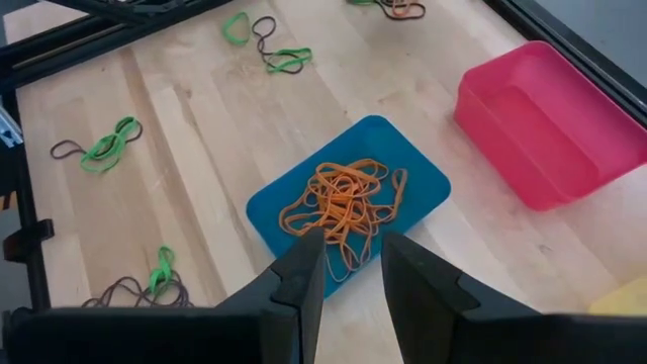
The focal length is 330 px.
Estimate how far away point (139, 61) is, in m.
0.52
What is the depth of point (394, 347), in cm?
33.2
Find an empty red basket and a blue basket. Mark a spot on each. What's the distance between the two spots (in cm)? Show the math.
Empty red basket: pixel (547, 127), depth ≈ 42.3 cm
Blue basket: pixel (425, 177), depth ≈ 36.3 cm
Gap across the image ≈ 19.0 cm
Depth gap = 42.3 - 36.3 = 6.0 cm
Straight-line distance = √(gap across the image² + depth gap²) = √(19.0² + 6.0²) = 19.9 cm
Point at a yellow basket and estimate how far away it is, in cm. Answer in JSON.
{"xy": [625, 299], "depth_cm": 33.5}
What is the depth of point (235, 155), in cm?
43.6
